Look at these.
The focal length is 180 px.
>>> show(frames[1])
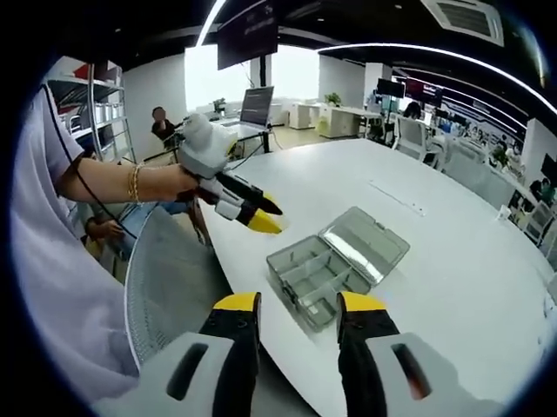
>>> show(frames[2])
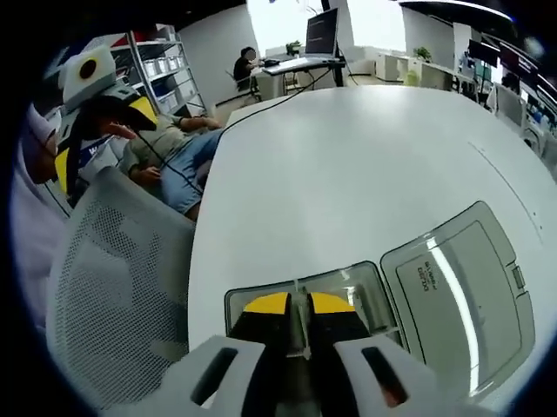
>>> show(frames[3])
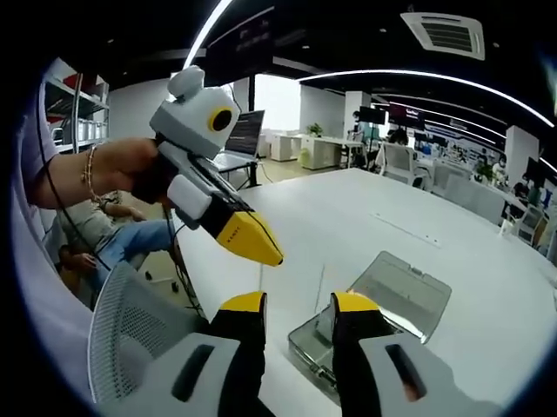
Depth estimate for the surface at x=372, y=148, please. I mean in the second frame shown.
approximately 0.28 m
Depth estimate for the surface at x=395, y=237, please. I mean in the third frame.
approximately 0.49 m
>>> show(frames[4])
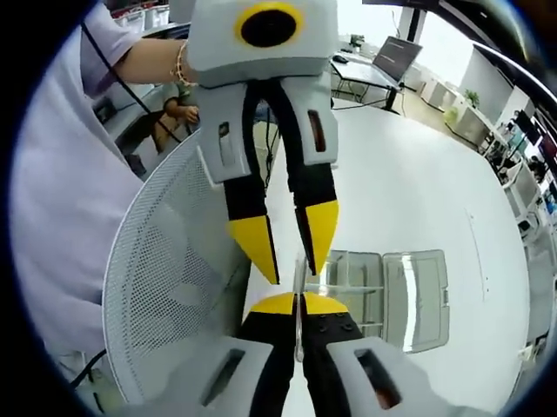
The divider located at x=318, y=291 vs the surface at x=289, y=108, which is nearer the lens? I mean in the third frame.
the divider located at x=318, y=291
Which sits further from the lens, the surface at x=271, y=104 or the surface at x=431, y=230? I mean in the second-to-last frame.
the surface at x=271, y=104
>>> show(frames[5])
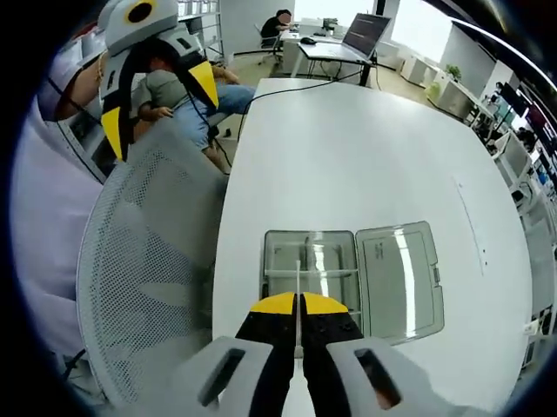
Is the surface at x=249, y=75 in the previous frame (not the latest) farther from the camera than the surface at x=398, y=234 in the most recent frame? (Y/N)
N
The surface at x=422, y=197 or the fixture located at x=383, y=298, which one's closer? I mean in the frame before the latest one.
the fixture located at x=383, y=298
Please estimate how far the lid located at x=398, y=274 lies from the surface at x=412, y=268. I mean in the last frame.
approximately 0.02 m
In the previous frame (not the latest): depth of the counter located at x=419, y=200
approximately 0.38 m
